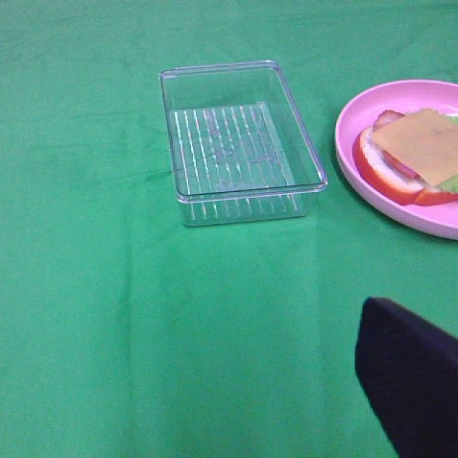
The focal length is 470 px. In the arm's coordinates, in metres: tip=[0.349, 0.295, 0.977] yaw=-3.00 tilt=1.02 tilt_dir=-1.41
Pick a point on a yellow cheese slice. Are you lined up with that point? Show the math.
Yellow cheese slice: at (423, 139)
Where the gripper would land if it went straight down: below the picture
Error right in the picture ~ 0.249 m
Error up in the picture ~ 0.293 m
Picture right, in the arm's axes = (cos(yaw), sin(yaw)) = (cos(-3.00), sin(-3.00)) = (-0.990, -0.141)
Picture up, in the arm's axes = (-sin(yaw), cos(yaw)) = (0.141, -0.990)
Move = error right * picture right + error up * picture up = 0.249 * (-0.990, -0.141) + 0.293 * (0.141, -0.990) = (-0.205, -0.325) m
New position = tip + move = (0.349, 0.295) + (-0.205, -0.325) = (0.144, -0.030) m
Distance to move = sqrt((-0.205)**2 + (-0.325)**2) = 0.384 m
Lined up (within 0.02 m)? 0.384 >= 0.02, so no
